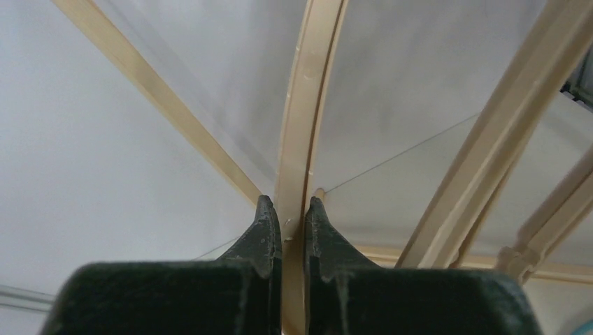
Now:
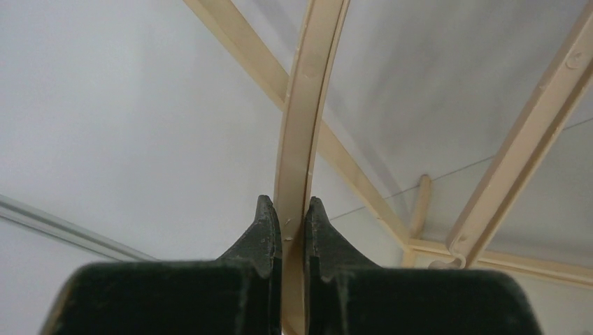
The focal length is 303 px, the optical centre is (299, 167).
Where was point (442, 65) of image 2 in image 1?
hidden
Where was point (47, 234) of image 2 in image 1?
out of view
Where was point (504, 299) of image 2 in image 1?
on the gripper
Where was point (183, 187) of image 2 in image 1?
[82, 226]
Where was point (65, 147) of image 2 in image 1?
out of view
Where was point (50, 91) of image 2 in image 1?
out of view
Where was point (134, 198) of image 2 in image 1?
[27, 243]
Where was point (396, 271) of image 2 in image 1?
on the gripper
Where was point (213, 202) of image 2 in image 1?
[117, 236]
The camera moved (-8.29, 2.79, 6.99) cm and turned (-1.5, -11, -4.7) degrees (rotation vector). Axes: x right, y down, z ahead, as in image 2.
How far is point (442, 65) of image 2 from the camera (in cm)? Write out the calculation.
Same point in image 1: hidden, so can't triangulate
Depth ≈ 39.9 cm
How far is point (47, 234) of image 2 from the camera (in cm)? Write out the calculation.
Same point in image 1: out of view, so can't triangulate
Depth ≈ 58.9 cm
